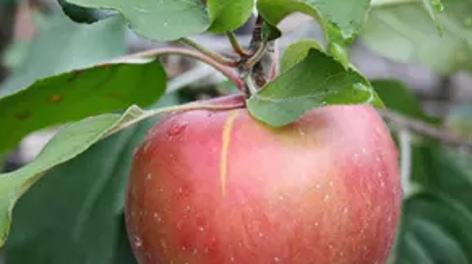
How far into the scene is the apple at (266, 219), counting from the camera? Tell me briefly.
Close to 40.5cm.
Need to know how long the green stem at (192, 57) is before moving on. Tell me briefly.
around 3.4cm
